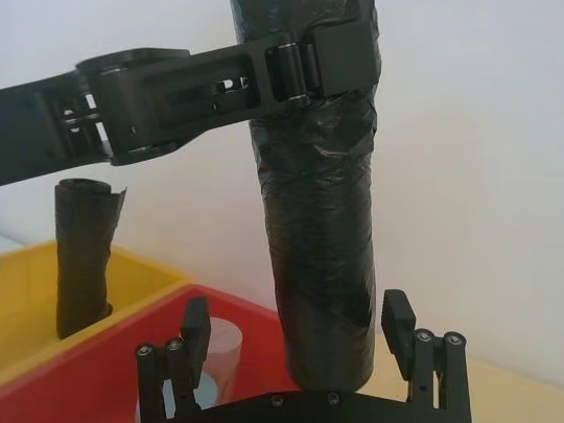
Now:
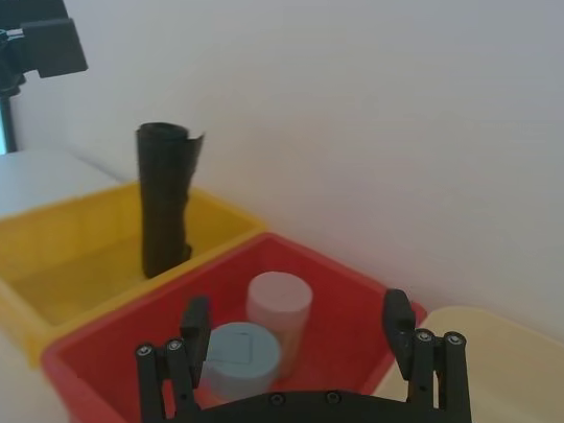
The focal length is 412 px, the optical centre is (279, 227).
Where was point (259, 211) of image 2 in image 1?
[181, 266]
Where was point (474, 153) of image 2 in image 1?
[374, 197]
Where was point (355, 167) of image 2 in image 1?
hidden
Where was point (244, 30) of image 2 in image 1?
hidden
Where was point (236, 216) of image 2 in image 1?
[159, 270]
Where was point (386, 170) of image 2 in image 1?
hidden
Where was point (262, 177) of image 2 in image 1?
[183, 231]
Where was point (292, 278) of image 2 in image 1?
[222, 320]
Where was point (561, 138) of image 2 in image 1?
[439, 181]
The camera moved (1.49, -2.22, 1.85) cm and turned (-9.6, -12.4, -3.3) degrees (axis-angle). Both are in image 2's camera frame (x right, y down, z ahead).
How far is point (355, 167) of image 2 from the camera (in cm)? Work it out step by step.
Same point in image 1: hidden, so can't triangulate
Depth by eye: about 39.5 cm
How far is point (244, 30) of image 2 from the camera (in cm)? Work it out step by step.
Same point in image 1: hidden, so can't triangulate
Depth by eye: about 41.9 cm
